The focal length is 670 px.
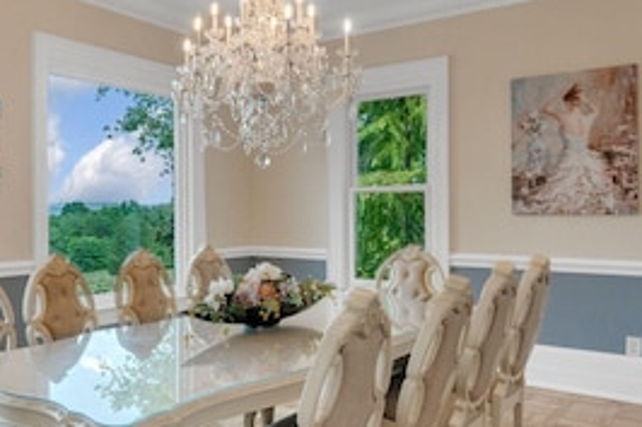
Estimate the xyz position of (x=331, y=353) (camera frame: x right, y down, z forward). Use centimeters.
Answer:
(1, 33, 164)

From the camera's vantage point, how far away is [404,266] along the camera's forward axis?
4061mm

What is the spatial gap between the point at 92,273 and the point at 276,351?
2598 millimetres

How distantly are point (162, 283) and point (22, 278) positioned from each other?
114 cm

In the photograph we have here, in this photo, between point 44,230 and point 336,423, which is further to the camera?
point 44,230

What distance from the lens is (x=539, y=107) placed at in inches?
198

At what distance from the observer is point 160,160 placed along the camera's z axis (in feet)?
17.3

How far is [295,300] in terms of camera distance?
2810 millimetres

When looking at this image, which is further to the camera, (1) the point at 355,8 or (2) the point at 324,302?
(1) the point at 355,8

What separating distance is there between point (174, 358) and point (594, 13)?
383 centimetres

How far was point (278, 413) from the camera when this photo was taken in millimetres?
4110

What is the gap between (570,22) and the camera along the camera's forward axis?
495cm

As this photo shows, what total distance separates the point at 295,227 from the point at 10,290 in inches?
107

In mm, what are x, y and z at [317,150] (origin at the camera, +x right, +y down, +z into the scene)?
(-84, -536, 5877)

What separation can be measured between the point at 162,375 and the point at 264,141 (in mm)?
1591

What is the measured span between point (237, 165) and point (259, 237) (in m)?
0.68

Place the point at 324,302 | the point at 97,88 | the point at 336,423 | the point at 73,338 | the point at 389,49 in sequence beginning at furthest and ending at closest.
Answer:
the point at 389,49
the point at 97,88
the point at 324,302
the point at 73,338
the point at 336,423

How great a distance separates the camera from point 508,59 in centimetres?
513

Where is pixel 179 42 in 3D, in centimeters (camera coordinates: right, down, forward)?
(-116, -139, 532)

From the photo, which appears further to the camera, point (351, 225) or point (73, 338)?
point (351, 225)

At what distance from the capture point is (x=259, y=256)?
608 cm

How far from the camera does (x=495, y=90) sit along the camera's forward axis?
5.16 metres

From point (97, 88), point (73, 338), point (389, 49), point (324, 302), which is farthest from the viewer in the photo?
point (389, 49)
